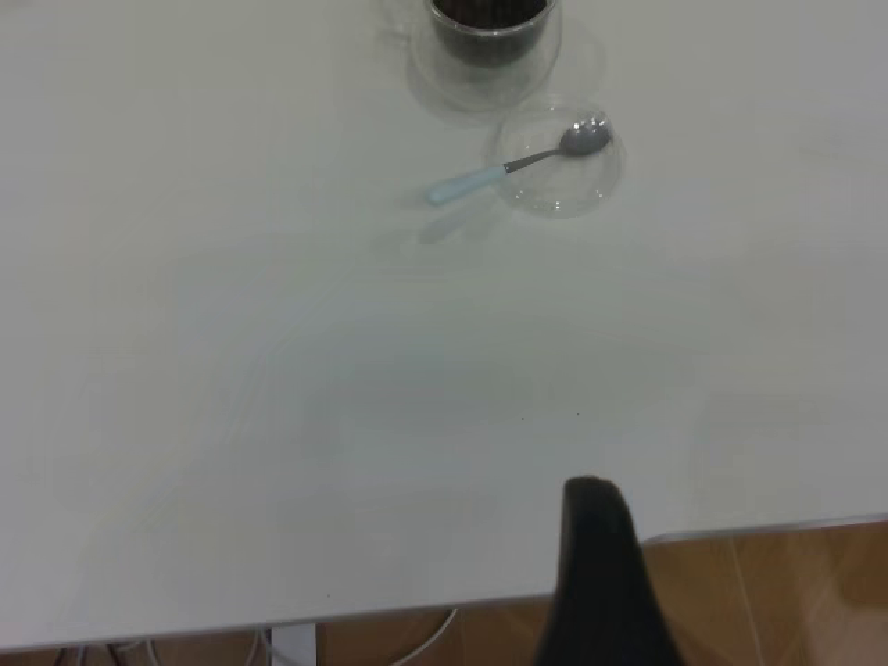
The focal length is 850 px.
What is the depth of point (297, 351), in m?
0.51
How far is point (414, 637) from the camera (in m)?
1.20
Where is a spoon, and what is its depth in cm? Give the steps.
Location: (587, 138)
Opposite edges: (428, 200), (610, 128)
Size in the image = √((610 − 428)² + (200 − 128)²) = 196 px
Physical size ≈ 13.4 cm
Depth = focal length × physical size ÷ size in the image = 850 × 13.4 ÷ 196 = 58.1 cm
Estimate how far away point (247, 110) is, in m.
0.58
